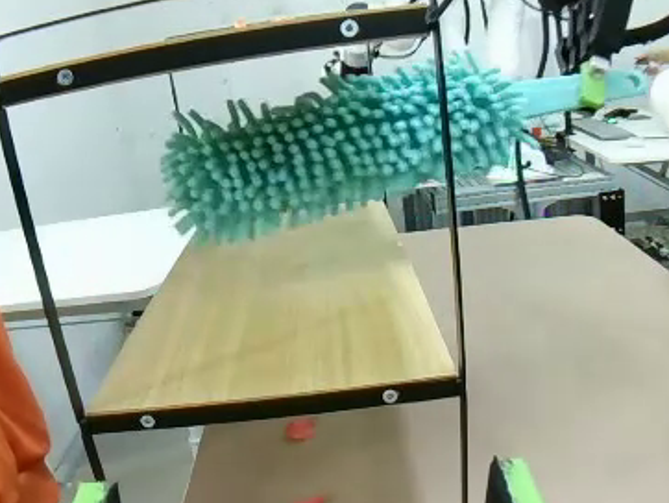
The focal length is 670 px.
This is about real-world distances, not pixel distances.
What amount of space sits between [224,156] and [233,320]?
0.13 m

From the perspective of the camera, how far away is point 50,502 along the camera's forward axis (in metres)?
0.64

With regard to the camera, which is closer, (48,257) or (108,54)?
(108,54)

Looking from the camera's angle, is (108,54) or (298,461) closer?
(108,54)

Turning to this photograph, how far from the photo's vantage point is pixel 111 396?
1.128 ft

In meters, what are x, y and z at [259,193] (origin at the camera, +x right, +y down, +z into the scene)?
(-0.054, -0.043, 0.487)

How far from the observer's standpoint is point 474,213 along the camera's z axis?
7.038 feet

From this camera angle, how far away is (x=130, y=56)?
27.8 cm

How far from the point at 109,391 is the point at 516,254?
29.16 inches

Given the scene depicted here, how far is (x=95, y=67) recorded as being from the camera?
27.9 centimetres

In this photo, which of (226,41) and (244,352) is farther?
(244,352)

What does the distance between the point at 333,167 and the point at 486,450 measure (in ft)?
0.86

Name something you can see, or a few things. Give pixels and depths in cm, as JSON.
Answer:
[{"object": "duster", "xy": [342, 145], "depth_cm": 48.5}, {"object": "shelf", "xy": [268, 324], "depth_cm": 41.9}]

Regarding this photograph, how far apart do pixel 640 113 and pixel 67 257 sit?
244.1cm

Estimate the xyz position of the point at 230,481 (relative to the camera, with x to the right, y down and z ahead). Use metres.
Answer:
(-0.083, 0.189, 0.523)

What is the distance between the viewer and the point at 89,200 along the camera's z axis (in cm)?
284.4

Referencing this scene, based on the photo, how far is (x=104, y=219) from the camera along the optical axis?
1.55 metres

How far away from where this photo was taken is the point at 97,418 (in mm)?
329
